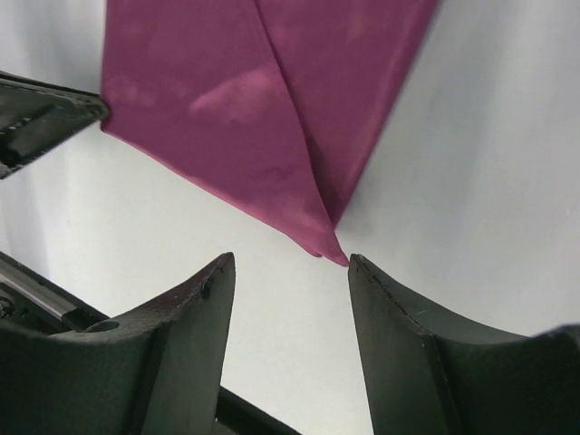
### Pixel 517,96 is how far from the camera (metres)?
Approx. 0.154 m

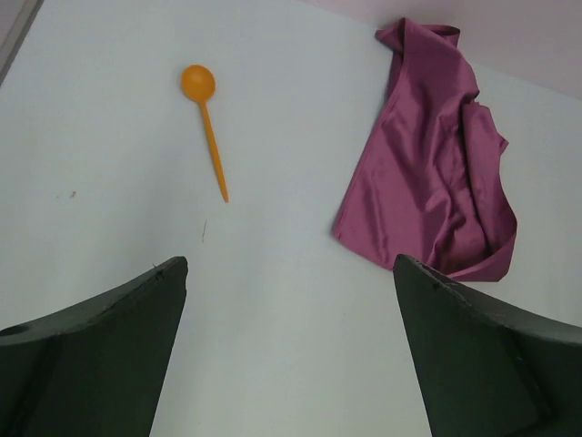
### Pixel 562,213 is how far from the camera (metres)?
Approx. 0.553 m

